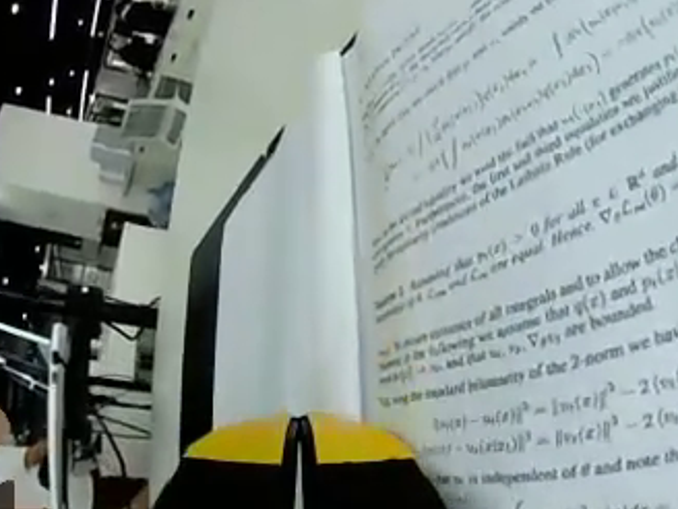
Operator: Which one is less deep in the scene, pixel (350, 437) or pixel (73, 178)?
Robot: pixel (350, 437)
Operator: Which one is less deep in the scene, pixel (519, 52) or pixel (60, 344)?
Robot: pixel (519, 52)
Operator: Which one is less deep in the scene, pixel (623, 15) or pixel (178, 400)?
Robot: pixel (623, 15)
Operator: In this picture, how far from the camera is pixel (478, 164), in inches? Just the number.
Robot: 3.7
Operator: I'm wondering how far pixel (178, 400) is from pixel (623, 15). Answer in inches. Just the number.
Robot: 15.9
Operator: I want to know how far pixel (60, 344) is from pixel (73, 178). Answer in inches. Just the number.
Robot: 159.1
